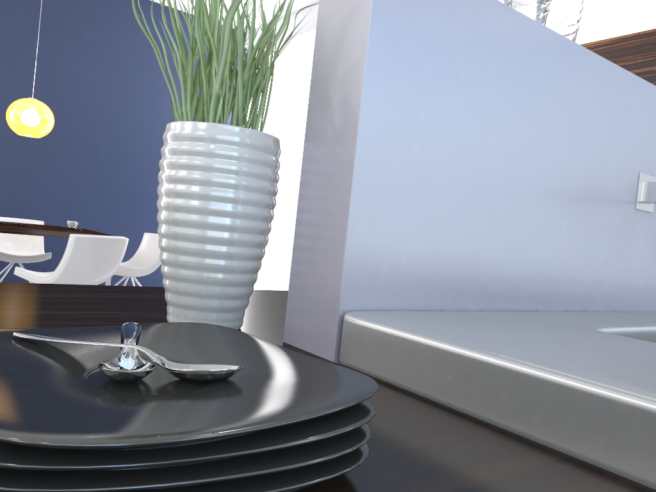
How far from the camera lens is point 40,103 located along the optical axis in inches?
183

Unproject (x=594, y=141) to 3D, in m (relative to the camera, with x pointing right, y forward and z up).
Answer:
(0.41, 0.87, 0.16)

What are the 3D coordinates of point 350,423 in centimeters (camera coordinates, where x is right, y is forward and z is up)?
(1, 29, -9)

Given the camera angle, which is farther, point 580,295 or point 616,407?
point 580,295

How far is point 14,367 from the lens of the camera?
0.31m

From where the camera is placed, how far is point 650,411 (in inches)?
13.7

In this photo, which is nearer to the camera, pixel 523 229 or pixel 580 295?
pixel 523 229

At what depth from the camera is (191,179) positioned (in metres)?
0.65

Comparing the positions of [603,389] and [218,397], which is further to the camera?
[603,389]

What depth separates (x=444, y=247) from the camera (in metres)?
0.69

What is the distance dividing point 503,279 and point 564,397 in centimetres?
38

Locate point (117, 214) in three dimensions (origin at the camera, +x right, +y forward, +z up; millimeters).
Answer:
(-2476, 6684, 366)

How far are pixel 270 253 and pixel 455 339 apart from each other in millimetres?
6799

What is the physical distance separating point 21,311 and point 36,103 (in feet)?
15.0

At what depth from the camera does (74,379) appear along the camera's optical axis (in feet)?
1.03

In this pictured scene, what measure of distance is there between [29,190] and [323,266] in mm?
6386

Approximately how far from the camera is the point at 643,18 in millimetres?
3719

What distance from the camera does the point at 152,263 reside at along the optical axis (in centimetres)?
532

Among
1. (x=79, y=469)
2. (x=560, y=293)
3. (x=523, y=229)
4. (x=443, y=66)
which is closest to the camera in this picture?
(x=79, y=469)

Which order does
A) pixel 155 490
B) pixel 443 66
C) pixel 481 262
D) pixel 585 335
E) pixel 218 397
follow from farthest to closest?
pixel 481 262, pixel 443 66, pixel 585 335, pixel 218 397, pixel 155 490

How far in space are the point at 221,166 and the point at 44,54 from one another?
21.3ft

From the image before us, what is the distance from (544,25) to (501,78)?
119mm

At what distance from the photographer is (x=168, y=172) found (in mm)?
669
